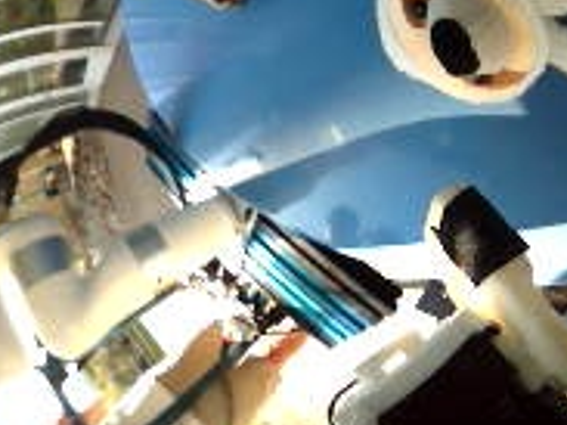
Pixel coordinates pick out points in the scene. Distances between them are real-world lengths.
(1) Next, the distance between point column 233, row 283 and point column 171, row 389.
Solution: Around 43.1 cm
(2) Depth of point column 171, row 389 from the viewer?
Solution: Around 60.5 cm
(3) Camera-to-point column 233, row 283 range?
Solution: Around 61.5 cm
